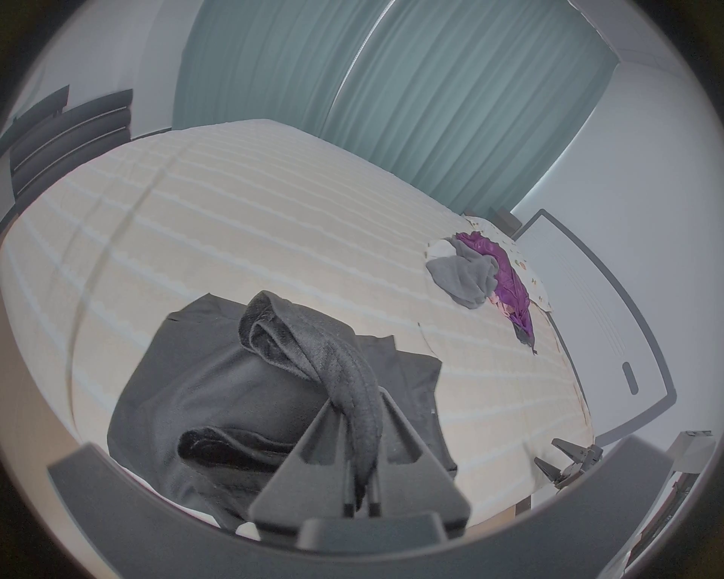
the spot at pixel [408, 349] camera distance - 0.296 m
sensor-to-spot at pixel [291, 159] distance - 0.572 m
the spot at pixel [396, 213] distance from lens - 0.649 m
the spot at pixel [391, 126] depth estimate - 1.127 m
the spot at pixel [194, 205] range from camera - 0.271 m
the spot at pixel [390, 142] z-depth - 1.214 m
